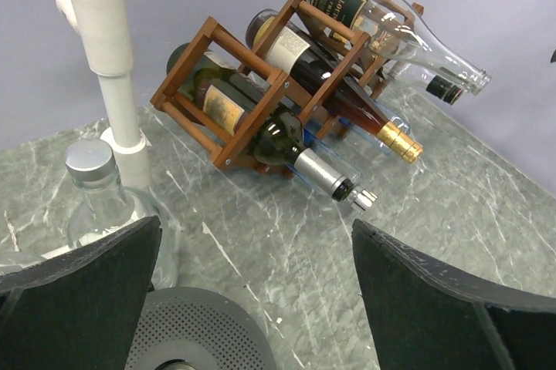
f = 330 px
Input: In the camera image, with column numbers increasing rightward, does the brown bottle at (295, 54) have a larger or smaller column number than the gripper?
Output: larger
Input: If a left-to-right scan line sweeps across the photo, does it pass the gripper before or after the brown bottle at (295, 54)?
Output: before
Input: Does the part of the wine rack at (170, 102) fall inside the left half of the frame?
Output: yes
